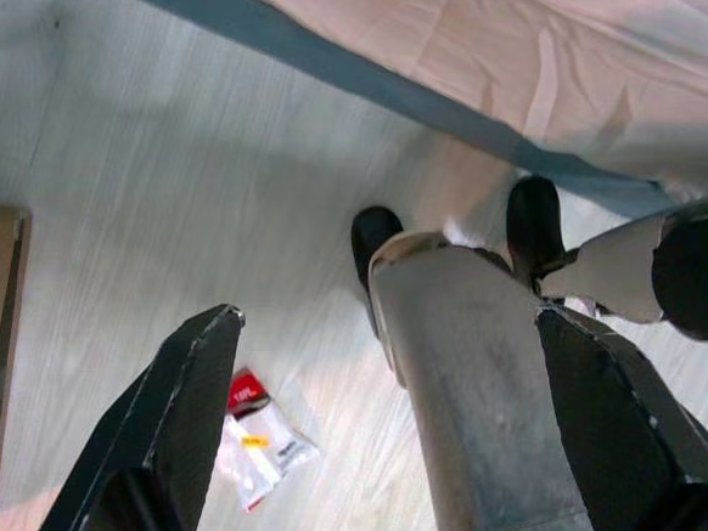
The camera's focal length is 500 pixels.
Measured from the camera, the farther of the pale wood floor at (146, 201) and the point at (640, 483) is the pale wood floor at (146, 201).
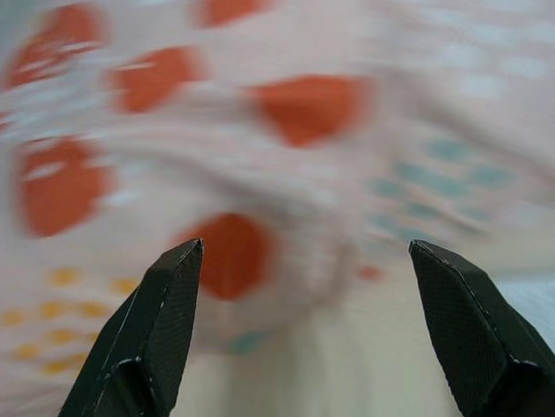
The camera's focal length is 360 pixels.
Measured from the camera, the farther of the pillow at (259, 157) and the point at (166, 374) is the pillow at (259, 157).
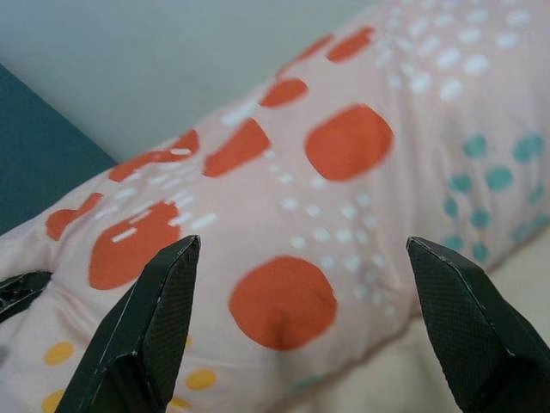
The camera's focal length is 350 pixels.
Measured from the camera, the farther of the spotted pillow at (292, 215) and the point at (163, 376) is the spotted pillow at (292, 215).
